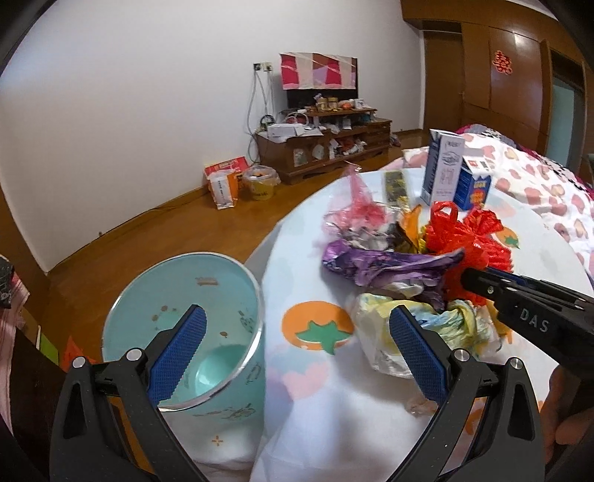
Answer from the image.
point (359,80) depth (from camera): 218 cm
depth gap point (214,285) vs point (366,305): 18 cm
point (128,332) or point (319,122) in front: point (128,332)
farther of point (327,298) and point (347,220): point (347,220)
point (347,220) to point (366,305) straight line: 13 cm
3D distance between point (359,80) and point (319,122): 120 cm
